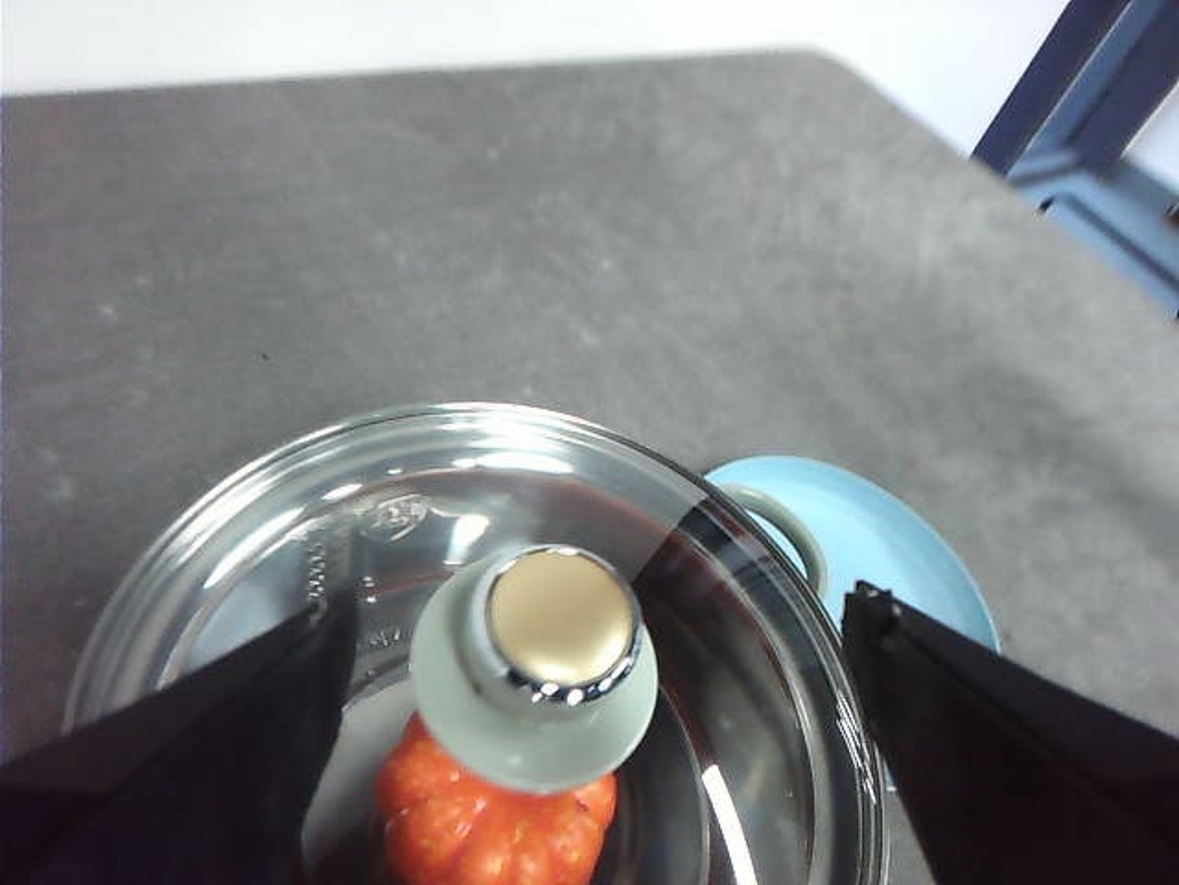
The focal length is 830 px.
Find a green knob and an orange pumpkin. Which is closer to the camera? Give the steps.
Green knob: at (535, 664), depth ≈ 20.9 cm
Orange pumpkin: at (496, 821), depth ≈ 24.9 cm
Compare the depths: 20.9 < 24.9
Answer: green knob
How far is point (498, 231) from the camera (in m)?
0.625
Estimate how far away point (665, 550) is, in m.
0.340
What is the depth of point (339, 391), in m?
0.488
